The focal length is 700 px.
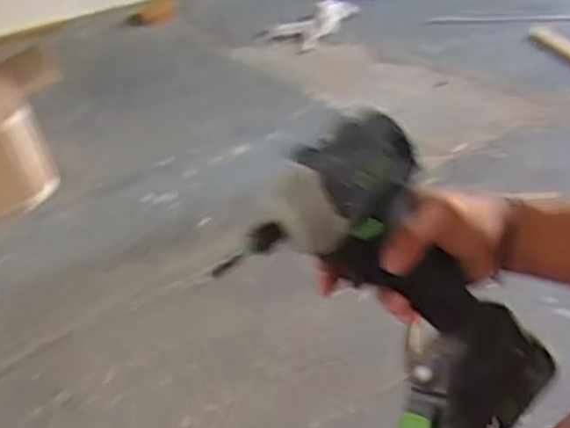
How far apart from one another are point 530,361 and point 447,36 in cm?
138.3

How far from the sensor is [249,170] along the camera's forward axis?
1.264 m

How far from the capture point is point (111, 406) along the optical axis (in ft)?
3.048

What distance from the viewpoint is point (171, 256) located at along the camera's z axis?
1.147m

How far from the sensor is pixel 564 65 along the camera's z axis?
1.561 meters

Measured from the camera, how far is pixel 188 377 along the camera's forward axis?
94.4 centimetres

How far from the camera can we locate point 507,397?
0.451 meters

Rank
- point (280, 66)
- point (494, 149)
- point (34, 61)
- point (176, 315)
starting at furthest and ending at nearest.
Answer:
point (280, 66) → point (34, 61) → point (494, 149) → point (176, 315)

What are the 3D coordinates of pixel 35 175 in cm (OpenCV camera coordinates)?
(-42.1, -6.1, 129.9)

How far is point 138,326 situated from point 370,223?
62.9cm

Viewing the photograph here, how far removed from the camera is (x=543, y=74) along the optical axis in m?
1.521

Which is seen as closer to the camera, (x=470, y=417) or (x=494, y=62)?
(x=470, y=417)

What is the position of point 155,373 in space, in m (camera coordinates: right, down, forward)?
(-0.169, 0.212, 0.948)

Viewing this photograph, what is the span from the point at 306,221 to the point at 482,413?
17.4cm

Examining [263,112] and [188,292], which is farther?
[263,112]

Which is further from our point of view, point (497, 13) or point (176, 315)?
point (497, 13)

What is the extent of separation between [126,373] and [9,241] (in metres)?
0.414

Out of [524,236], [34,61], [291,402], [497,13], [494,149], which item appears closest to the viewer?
[524,236]

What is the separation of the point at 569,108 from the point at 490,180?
0.859 feet

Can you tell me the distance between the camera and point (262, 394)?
0.914m

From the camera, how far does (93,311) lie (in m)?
1.057

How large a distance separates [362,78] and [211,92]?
33.1cm

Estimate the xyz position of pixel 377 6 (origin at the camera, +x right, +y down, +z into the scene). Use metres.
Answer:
(0.247, -0.534, 1.861)
